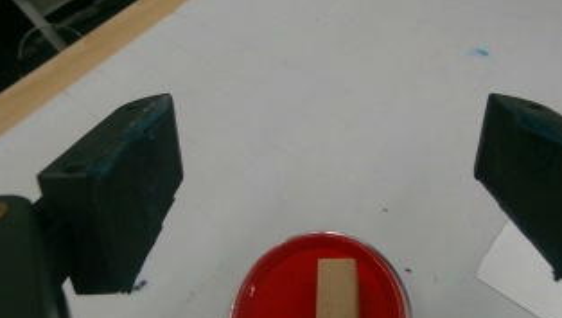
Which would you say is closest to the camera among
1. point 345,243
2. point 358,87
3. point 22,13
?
point 345,243

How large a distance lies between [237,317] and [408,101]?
0.520 feet

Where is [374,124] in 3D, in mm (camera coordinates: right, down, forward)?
(58, -21, 237)

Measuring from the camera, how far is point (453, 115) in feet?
0.740

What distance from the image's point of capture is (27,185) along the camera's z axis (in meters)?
0.285

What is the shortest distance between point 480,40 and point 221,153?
0.191 metres

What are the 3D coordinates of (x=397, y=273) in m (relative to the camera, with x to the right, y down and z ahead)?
(0.052, 0.051, 0.171)

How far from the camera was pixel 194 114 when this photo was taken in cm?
28.4

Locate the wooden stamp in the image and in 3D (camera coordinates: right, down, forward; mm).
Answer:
(336, 306), at (21, 55, 147)

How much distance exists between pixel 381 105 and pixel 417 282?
11.3cm

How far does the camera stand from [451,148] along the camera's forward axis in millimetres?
214

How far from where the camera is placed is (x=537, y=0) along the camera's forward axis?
0.858 ft

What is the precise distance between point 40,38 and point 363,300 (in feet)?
5.490

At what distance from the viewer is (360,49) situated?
280 mm

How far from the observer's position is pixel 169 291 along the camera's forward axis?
21.1cm

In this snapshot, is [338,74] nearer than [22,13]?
Yes

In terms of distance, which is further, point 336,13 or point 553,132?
point 336,13

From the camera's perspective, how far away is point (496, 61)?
0.240m
